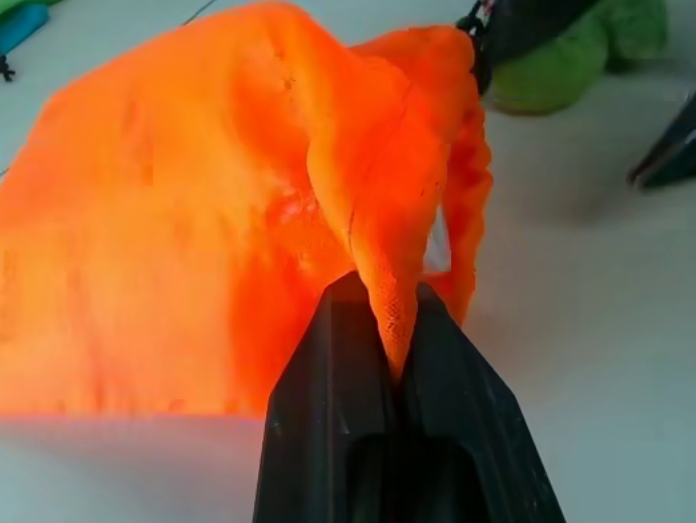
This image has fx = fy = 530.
[request] Which of these two is further from the camera: the surface at column 27, row 305, the surface at column 213, row 104?
[reply] surface at column 27, row 305
[request] What's the as-the-crow-flies distance from the surface at column 128, row 240 to the surface at column 213, row 104? (in meters)
[reply] 0.047
[request] Calculate the distance from the surface at column 133, row 389 to the surface at column 27, row 305. (in meters)
[reply] 0.048
[request] So how far away from us is the surface at column 128, row 240 in this picture? (in meters)
[reply] 0.145
[request] Calculate the distance from the surface at column 172, row 201 to the surface at column 49, row 284. (in meters)
[reply] 0.052
[request] Is the surface at column 49, row 284 in excess of 0.073 meters from the lens?
[reply] yep
[request] The surface at column 172, row 201 is how far from the camera? (in meters)
[reply] 0.139
